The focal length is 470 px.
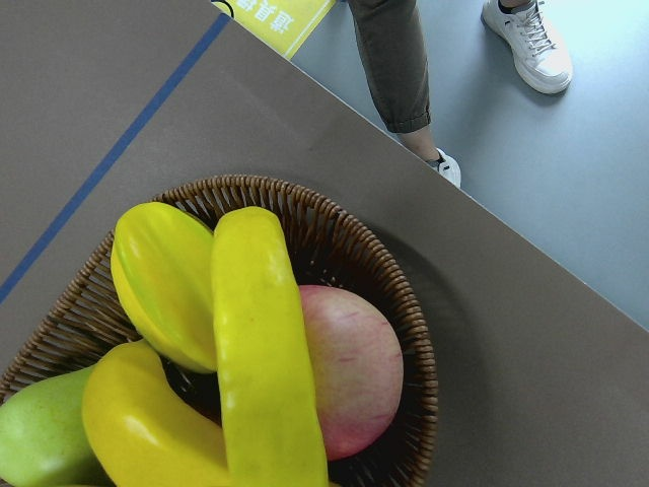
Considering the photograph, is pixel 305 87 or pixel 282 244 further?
pixel 305 87

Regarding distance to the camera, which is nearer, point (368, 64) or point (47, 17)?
point (47, 17)

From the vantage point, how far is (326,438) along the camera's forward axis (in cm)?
20.0

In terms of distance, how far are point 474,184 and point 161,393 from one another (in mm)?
1031

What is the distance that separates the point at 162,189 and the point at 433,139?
95.3 centimetres

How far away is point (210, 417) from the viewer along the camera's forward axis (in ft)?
0.793

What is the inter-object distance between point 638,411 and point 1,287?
43.2cm

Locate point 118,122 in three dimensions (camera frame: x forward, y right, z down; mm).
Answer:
(354, -157, -91)

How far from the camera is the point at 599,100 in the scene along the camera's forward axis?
1.086 m

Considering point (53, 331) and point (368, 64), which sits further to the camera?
point (368, 64)

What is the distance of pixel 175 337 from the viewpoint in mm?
239

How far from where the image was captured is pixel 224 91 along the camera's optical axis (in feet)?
1.098

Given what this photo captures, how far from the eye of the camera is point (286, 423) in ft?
0.541

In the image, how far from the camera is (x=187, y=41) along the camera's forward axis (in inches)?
13.76

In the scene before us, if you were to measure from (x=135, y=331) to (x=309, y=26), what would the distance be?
120.0cm

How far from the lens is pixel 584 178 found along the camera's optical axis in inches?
42.12

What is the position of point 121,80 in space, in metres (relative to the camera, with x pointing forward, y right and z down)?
(0.360, -0.157, -0.124)

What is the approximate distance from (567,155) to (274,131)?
3.222 ft

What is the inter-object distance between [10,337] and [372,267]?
0.287 m

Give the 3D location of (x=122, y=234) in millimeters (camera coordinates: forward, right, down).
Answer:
(249, -108, -4)

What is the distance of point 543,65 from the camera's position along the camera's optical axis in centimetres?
107.8

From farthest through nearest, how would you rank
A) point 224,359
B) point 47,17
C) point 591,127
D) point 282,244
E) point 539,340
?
point 591,127 > point 47,17 > point 539,340 > point 282,244 > point 224,359

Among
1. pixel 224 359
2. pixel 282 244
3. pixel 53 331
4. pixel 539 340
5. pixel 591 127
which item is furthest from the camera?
pixel 591 127
